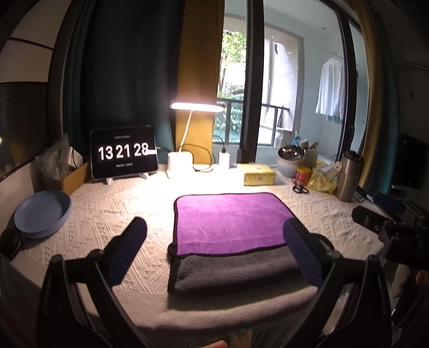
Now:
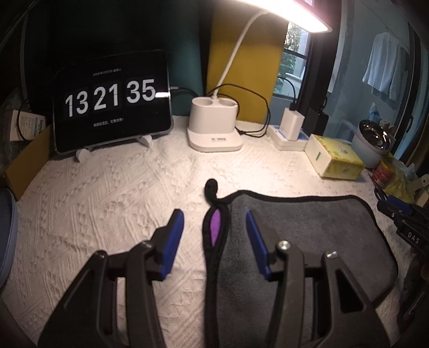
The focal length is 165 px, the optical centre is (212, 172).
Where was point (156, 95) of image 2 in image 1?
[149, 152]
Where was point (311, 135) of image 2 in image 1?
[237, 164]
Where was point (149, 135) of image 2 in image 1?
[147, 173]
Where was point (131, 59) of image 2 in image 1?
[135, 130]
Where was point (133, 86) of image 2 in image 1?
[137, 146]
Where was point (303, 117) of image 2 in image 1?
[229, 155]
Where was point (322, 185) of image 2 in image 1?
[243, 188]
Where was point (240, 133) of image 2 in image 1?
[196, 170]
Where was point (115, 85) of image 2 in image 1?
[127, 145]
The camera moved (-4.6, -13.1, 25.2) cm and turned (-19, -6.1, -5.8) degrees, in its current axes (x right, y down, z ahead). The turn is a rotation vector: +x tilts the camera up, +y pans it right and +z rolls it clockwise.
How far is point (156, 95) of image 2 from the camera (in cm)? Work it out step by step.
In image 1: (149, 152)
Lens distortion: too large to triangulate
Depth ~ 27.7 cm
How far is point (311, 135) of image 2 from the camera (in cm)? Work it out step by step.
In image 1: (237, 164)
Lens distortion: too large to triangulate
Depth ~ 29.9 cm
